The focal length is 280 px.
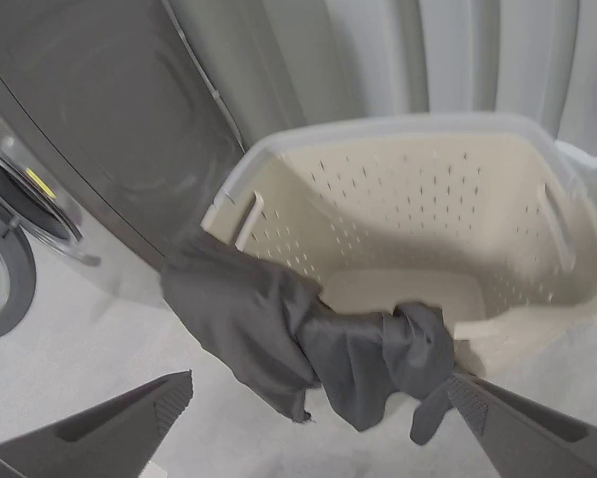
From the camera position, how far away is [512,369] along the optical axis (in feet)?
1.210

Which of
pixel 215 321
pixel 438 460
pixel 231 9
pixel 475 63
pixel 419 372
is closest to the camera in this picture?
pixel 419 372

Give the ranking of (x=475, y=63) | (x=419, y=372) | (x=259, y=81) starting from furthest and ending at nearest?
(x=259, y=81)
(x=475, y=63)
(x=419, y=372)

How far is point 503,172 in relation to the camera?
0.296 meters

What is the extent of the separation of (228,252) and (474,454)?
1.574ft

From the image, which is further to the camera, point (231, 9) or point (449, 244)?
point (231, 9)

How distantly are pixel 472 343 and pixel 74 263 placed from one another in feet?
3.031

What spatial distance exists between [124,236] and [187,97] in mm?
309

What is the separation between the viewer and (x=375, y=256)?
0.558 metres

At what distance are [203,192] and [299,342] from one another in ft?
1.438

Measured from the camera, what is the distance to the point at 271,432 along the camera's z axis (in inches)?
18.04

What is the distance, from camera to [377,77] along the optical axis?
61.1 centimetres

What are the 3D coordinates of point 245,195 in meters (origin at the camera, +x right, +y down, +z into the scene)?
(-0.072, -0.060, 0.373)

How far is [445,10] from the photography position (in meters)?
0.432

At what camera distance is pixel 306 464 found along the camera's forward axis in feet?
1.320

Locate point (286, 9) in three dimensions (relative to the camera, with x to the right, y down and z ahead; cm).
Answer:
(-3.5, -51.5, 51.1)

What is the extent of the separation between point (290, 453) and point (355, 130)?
0.545 m

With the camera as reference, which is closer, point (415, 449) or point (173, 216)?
point (415, 449)

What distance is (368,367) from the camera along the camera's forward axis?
23.2cm

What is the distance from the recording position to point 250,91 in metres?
0.711

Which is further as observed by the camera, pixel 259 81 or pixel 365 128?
pixel 259 81

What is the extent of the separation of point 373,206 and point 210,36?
0.589 m

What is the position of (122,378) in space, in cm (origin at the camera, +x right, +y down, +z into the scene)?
(-49.5, 38.7, 64.9)
